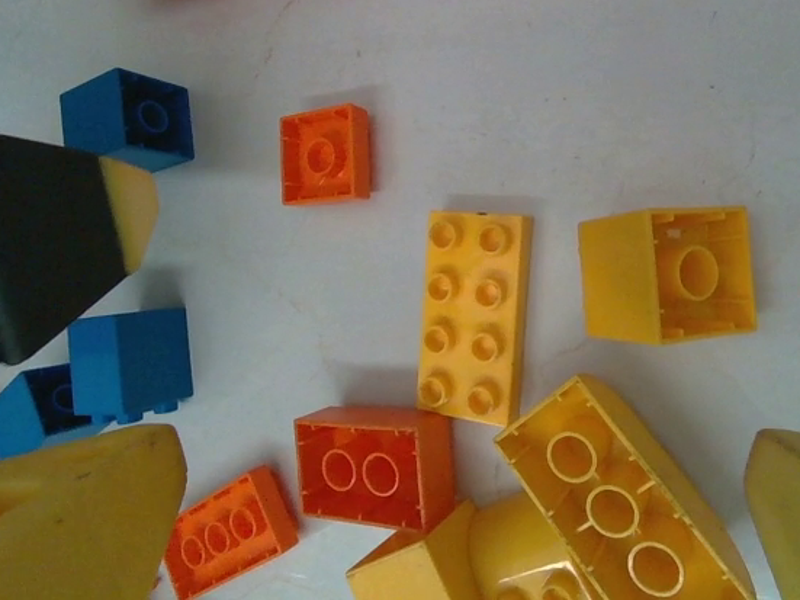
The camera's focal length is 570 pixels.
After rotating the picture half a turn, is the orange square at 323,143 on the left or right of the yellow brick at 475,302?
Right
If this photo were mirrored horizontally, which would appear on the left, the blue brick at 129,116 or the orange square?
The orange square
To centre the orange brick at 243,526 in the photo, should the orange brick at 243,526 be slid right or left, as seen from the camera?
Right
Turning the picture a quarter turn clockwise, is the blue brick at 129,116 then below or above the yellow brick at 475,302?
Above
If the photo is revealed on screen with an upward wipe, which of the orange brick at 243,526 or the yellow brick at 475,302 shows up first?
The orange brick
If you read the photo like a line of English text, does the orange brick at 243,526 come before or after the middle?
Before
